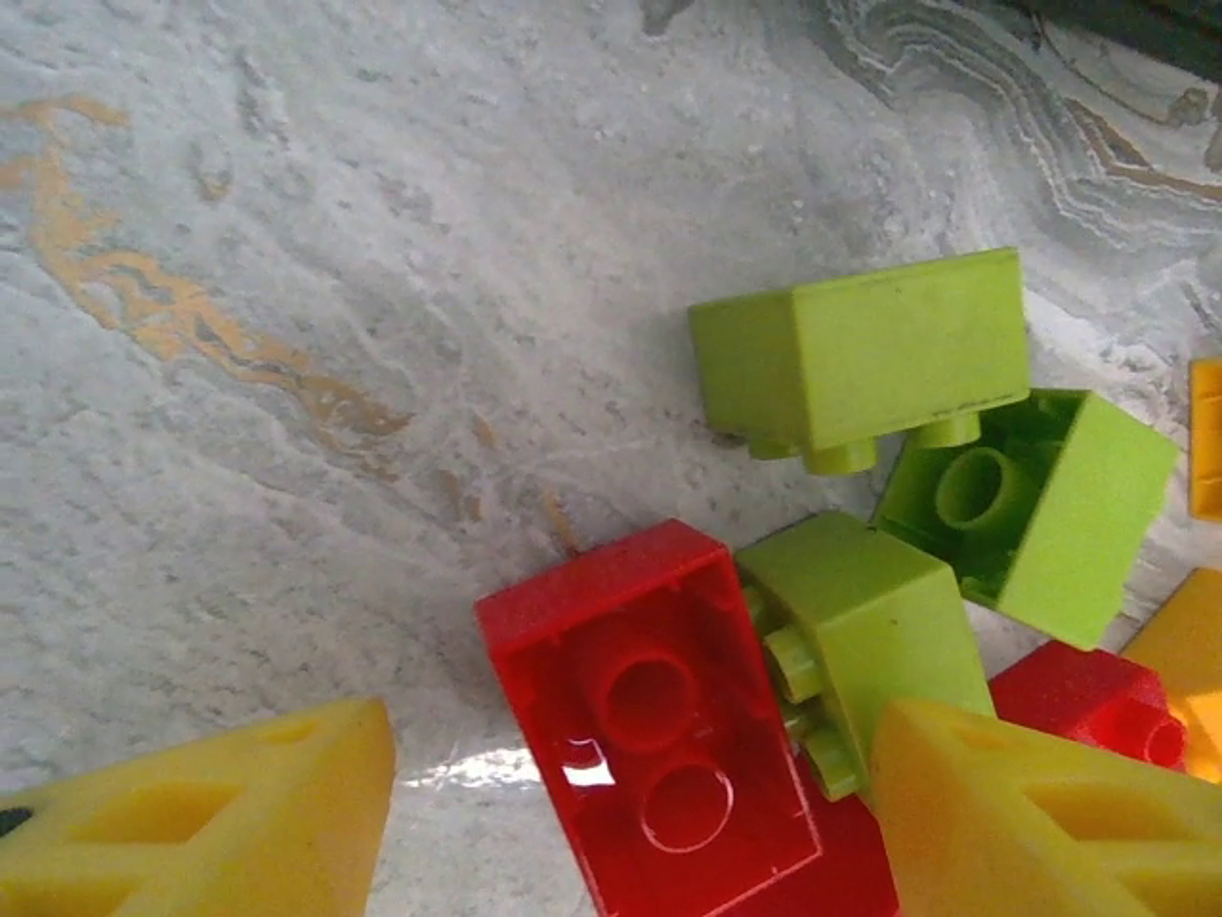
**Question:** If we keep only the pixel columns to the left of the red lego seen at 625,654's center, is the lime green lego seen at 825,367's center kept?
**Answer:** no

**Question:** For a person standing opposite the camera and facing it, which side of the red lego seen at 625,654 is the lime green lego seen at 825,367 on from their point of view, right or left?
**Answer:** left

